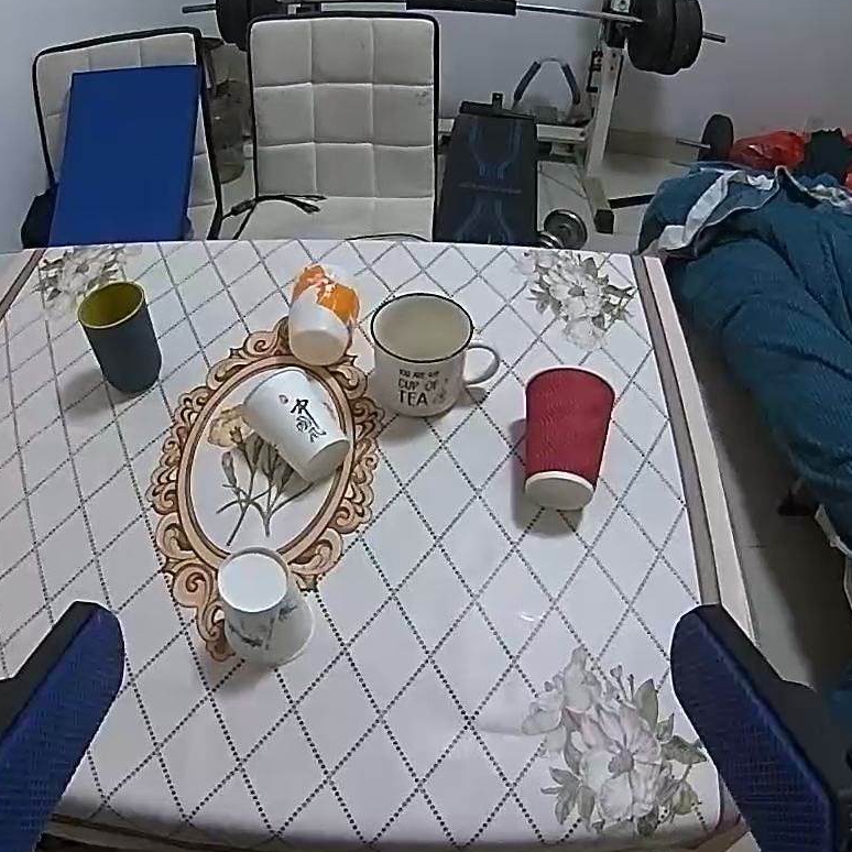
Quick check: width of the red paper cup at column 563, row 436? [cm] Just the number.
7.6
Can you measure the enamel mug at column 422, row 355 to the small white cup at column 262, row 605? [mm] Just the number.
270
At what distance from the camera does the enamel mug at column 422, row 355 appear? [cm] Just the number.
60.9
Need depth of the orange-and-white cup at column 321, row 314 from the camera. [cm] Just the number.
67.4
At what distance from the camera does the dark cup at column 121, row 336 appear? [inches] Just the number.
24.6
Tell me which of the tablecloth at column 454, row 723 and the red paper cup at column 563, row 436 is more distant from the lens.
red paper cup
